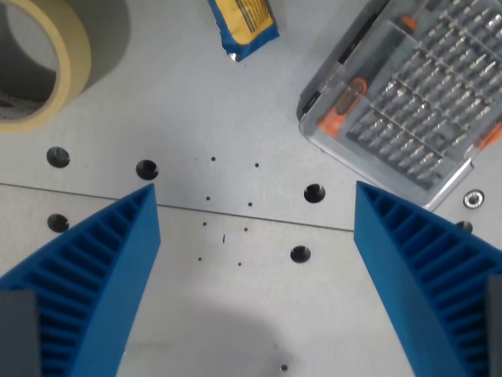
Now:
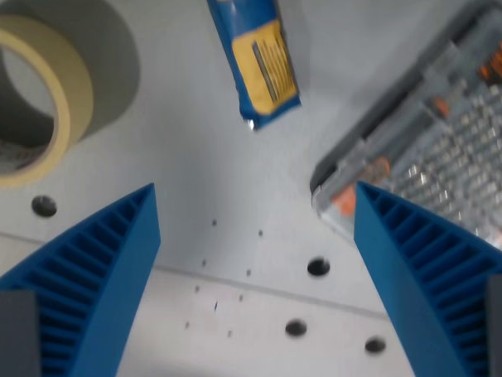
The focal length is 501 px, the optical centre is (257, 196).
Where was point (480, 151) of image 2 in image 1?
[450, 61]
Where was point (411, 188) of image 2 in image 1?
[390, 104]
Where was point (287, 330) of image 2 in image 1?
[292, 257]
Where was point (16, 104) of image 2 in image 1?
[22, 63]
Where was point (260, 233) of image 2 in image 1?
[256, 164]
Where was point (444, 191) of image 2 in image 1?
[421, 105]
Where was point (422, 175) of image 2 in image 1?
[399, 90]
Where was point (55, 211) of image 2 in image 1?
[68, 162]
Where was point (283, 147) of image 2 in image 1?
[268, 80]
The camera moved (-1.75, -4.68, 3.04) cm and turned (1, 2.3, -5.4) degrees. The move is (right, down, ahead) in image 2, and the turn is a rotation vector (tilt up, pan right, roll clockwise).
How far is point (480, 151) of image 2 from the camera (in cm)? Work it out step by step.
Match in image 1: (450, 61)
Lens distortion: small
Corrected for the turn = (450, 61) rotated by (-1, -2.3, 5.4) degrees = (438, 90)
Shift in y = 90 - 151 = -61 px
Pixels from centre = 90 - 196 = -106 px
Depth = (focal length * move down - pixels from centre * move ahead) / shift = (501 * (-4.68) - (-106) * 3.04) / (-61) = (-2344.68 - (-322.24)) / (-61) = -2022.44 / (-61) = 33.2 cm
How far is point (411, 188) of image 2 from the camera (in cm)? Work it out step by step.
Match in image 1: (390, 104)
Lens distortion: small
Corrected for the turn = (390, 104) rotated by (-1, -2.3, 5.4) degrees = (376, 126)
Shift in y = 126 - 188 = -62 px
Pixels from centre = 126 - 196 = -70 px
Depth = (focal length * move down - pixels from centre * move ahead) / shift = (501 * (-4.68) - (-70) * 3.04) / (-62) = (-2344.68 - (-212.8)) / (-62) = -2131.88 / (-62) = 34.4 cm
